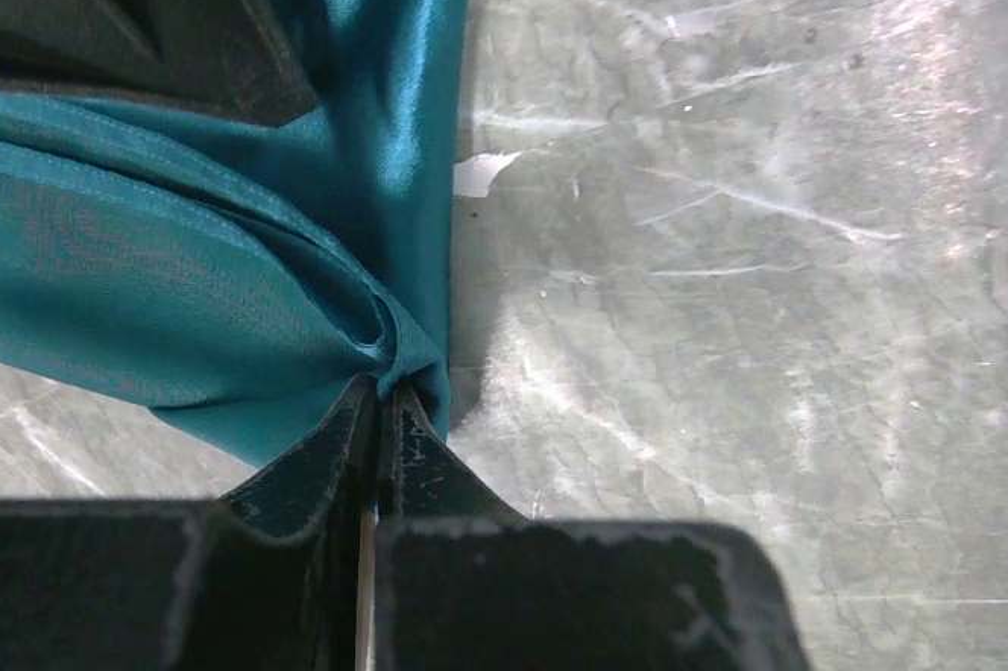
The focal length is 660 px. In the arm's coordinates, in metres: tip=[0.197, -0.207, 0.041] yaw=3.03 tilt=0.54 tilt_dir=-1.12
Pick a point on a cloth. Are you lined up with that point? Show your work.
Cloth: at (187, 260)
Going straight down, the gripper lands at: (409, 352)
Gap right in the image ≈ -0.068 m
Gap up in the image ≈ 0.014 m
Image right, in the arm's axes = (cos(yaw), sin(yaw)) = (cos(3.03), sin(3.03)) = (-0.994, 0.111)
Image up, in the arm's axes = (-sin(yaw), cos(yaw)) = (-0.111, -0.994)
Move = gap right · image right + gap up · image up = -0.068 · (-0.994, 0.111) + 0.014 · (-0.111, -0.994) = (0.066, -0.021) m
Target = tip + move = (0.197, -0.207) + (0.066, -0.021) = (0.263, -0.228) m
Distance to move = √(0.066² + (-0.021)²) = 0.069 m
Lined up (within 0.02 m)? 0.069 ≥ 0.02, so no
